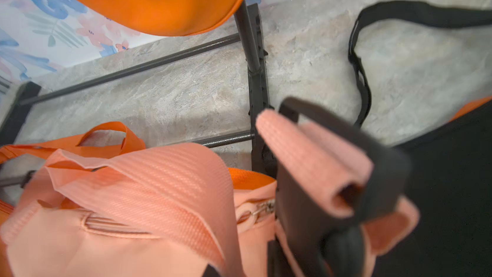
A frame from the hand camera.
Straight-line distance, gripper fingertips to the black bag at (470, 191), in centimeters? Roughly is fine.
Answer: around 21cm
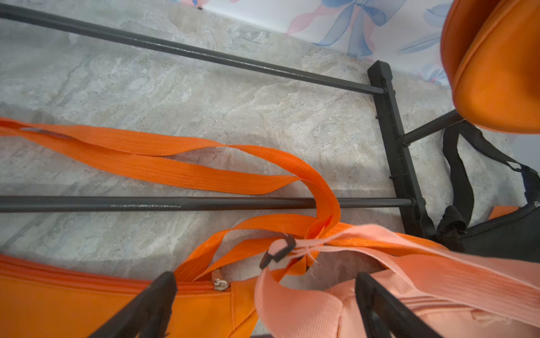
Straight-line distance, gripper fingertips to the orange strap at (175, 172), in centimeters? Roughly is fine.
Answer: around 15cm
